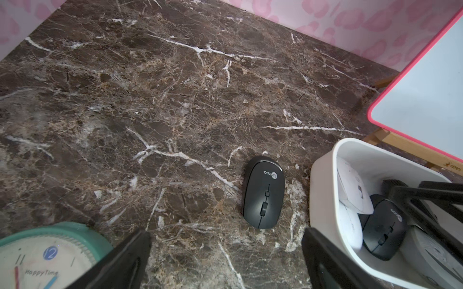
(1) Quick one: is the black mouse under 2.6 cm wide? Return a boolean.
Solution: False
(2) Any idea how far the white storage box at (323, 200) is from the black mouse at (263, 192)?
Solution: 8.1 cm.
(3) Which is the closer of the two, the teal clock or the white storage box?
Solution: The teal clock.
